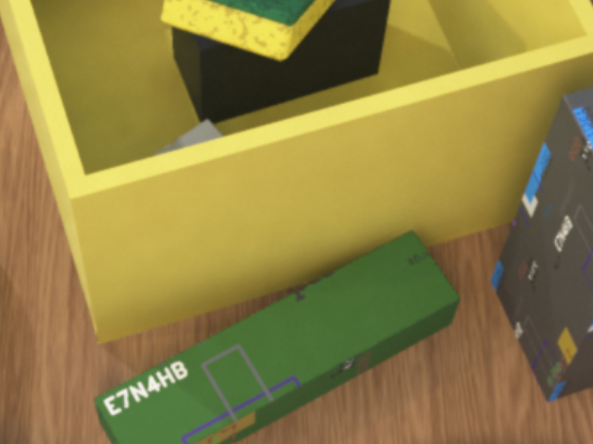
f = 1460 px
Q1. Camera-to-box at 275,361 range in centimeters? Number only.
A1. 74.7

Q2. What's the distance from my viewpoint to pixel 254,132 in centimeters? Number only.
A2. 65.3

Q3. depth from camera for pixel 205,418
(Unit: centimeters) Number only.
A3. 73.2

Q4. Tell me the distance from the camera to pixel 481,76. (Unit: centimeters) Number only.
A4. 67.1

